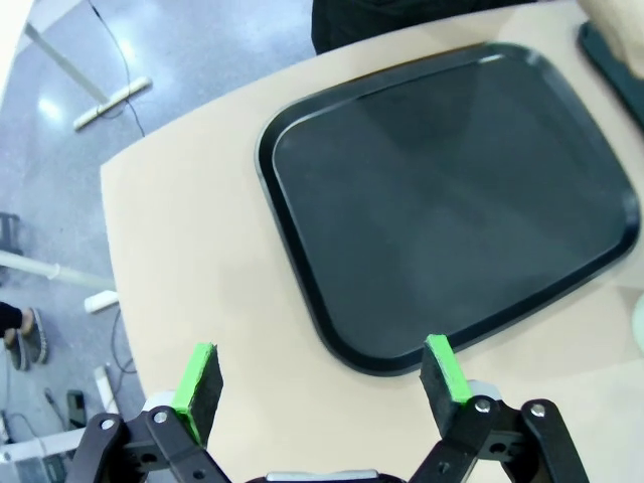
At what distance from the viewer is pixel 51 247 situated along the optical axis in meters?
1.430

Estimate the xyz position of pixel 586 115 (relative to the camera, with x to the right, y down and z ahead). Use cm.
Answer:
(28.3, -14.2, 29.7)

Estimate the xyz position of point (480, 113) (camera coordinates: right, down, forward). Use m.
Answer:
(0.158, -0.134, 0.322)

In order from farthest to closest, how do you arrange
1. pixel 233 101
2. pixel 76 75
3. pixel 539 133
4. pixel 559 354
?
pixel 76 75
pixel 233 101
pixel 539 133
pixel 559 354

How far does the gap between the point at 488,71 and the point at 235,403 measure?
1.363 ft

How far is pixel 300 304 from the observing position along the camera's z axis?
307mm

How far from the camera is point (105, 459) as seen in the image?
0.229ft

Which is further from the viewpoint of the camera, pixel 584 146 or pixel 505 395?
pixel 584 146

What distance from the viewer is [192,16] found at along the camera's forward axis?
165.1cm

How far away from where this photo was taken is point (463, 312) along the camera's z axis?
282 millimetres

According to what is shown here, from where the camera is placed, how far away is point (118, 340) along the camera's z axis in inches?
48.58

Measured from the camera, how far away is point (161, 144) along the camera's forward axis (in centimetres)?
37.1

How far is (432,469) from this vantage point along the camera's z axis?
0.069 meters

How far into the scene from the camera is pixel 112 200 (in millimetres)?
363

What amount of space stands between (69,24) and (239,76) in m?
1.931

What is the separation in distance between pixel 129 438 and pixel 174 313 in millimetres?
250

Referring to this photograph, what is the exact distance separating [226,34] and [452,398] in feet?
6.262

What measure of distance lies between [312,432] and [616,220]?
0.350m

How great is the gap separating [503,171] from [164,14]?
2.214m

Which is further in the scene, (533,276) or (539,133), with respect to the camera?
(539,133)

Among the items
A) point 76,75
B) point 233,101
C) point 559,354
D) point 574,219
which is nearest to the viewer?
point 559,354

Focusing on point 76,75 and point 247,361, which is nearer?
point 247,361

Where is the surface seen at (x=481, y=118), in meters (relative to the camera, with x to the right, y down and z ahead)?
(0.158, -0.128, 0.321)
